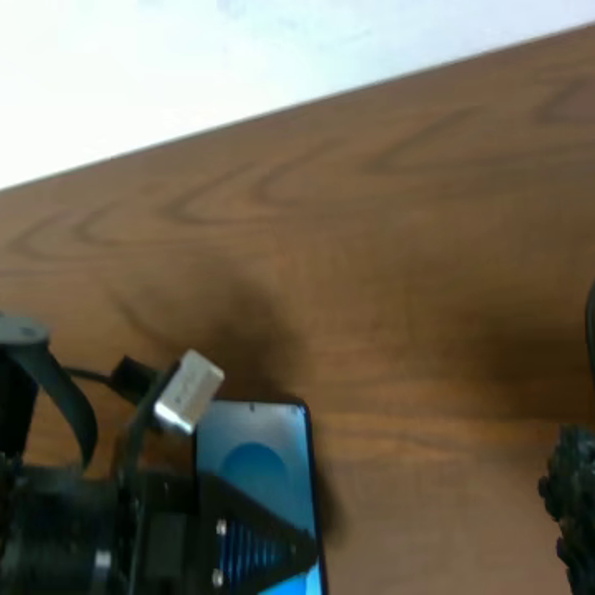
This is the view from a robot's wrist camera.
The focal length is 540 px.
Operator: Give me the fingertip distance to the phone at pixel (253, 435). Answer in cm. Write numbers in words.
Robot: Twenty-five centimetres.
